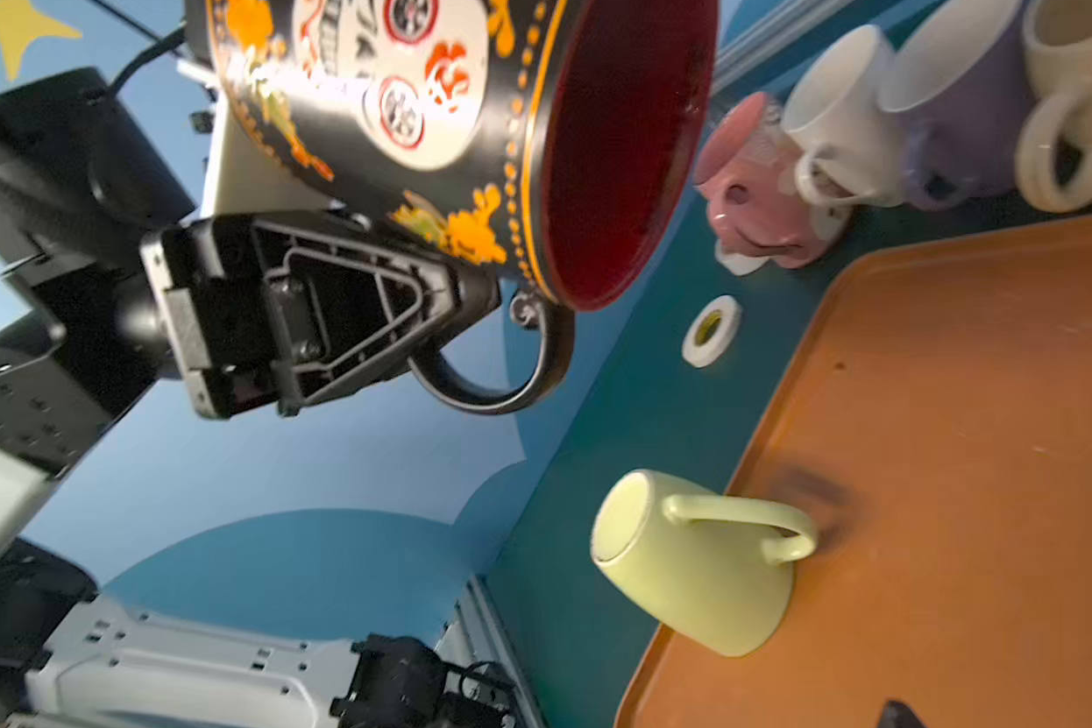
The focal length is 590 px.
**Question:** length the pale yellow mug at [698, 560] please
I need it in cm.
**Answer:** 12.2 cm

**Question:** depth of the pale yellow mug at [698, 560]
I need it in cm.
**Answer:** 32.8 cm

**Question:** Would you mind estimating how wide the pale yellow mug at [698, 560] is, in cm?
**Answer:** 8.0 cm

